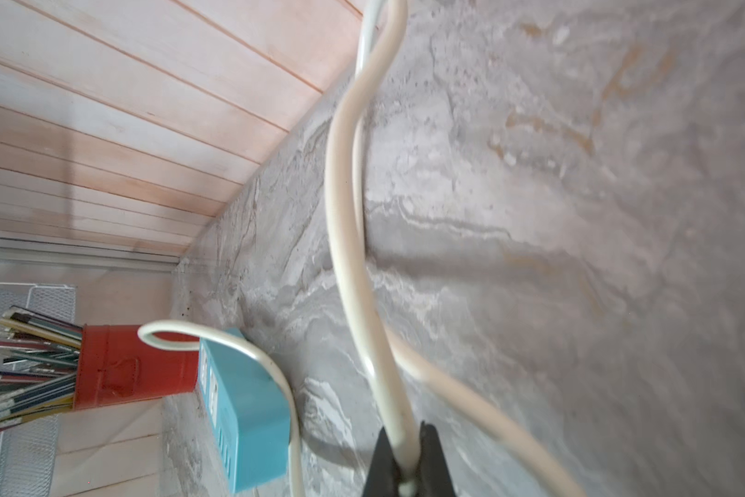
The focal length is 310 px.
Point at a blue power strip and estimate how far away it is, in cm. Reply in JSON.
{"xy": [248, 412], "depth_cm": 19.1}
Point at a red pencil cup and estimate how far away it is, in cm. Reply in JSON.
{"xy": [124, 371], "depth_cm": 37.7}
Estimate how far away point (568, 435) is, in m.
0.097
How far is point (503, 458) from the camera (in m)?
0.112
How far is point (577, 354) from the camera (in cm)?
9.7
